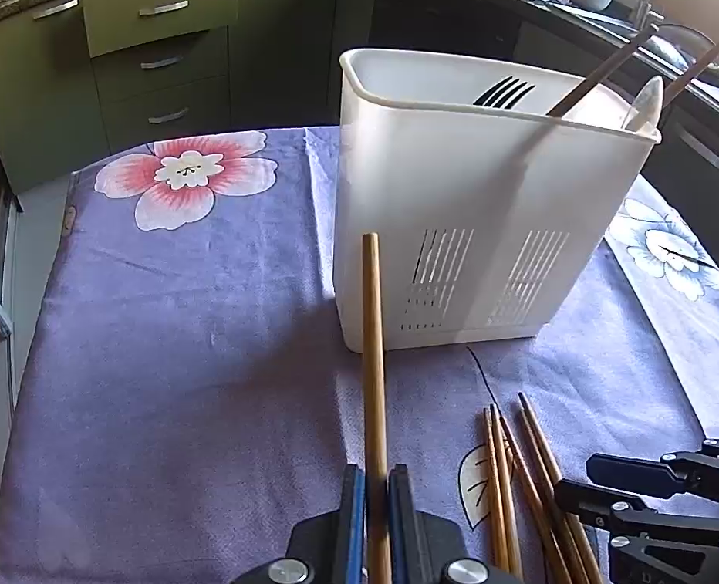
the spot at 301,66 depth beyond the spot at 633,438:
1.402m
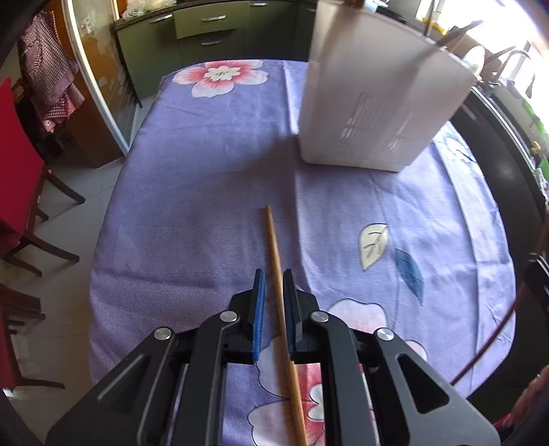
the spot at 223,53 depth beyond the spot at 234,194:
0.943m
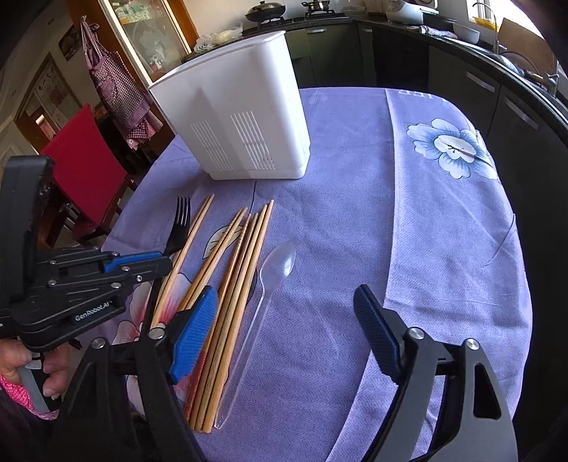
the spot at 126,149 depth beyond the spot at 265,416:
1.662m
